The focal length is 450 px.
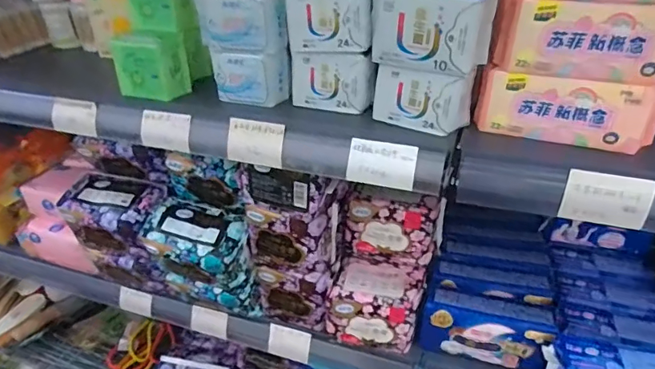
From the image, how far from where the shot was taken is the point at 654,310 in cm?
61.4

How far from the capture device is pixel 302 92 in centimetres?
53.0

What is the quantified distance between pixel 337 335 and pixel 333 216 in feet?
0.64

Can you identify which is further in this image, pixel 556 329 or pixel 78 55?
pixel 78 55

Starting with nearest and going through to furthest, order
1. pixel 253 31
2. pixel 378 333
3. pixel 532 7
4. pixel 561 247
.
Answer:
pixel 532 7 → pixel 253 31 → pixel 378 333 → pixel 561 247

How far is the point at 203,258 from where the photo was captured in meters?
0.61

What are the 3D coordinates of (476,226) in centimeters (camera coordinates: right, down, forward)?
(24.6, 7.0, 73.8)

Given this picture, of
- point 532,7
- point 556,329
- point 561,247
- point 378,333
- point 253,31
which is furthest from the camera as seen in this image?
point 561,247

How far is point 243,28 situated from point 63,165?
1.743 ft

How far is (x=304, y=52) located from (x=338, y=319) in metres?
0.38

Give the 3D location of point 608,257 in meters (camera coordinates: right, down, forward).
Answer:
(0.440, 0.115, 0.698)

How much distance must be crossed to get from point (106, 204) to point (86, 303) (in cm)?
61.3

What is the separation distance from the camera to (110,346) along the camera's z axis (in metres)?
1.07

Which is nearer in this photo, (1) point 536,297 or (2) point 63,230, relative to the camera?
(1) point 536,297

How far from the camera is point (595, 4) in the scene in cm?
38.1

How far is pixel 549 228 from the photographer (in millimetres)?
716

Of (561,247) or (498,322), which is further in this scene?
(561,247)

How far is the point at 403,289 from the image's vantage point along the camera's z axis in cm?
62.9

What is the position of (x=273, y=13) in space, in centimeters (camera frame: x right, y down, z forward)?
(-5.9, -18.7, 48.7)

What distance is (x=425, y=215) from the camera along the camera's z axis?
24.37 inches

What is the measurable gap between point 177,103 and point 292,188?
0.19m

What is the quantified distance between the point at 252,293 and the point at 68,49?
1.683 feet

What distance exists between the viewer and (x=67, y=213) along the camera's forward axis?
26.19 inches
